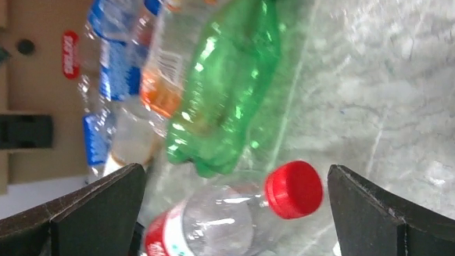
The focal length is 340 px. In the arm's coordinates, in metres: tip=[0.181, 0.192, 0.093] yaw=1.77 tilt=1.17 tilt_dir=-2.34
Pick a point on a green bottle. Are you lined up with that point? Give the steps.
Green bottle: pixel (232, 66)
Going straight down, the gripper lands at: (361, 159)
Error right in the picture ≈ -0.069 m
Error up in the picture ≈ 0.060 m
Picture right, in the arm's axes = (cos(yaw), sin(yaw)) = (cos(1.77), sin(1.77)) = (-0.198, 0.980)
Picture up, in the arm's axes = (-sin(yaw), cos(yaw)) = (-0.980, -0.198)
Move = error right × picture right + error up × picture up = -0.069 × (-0.198, 0.980) + 0.060 × (-0.980, -0.198) = (-0.045, -0.080) m
Target = tip + move = (0.181, 0.192) + (-0.045, -0.080) = (0.136, 0.112) m
Distance to move = √((-0.045)² + (-0.080)²) = 0.092 m
Lined up (within 0.02 m)? 0.092 ≥ 0.02, so no
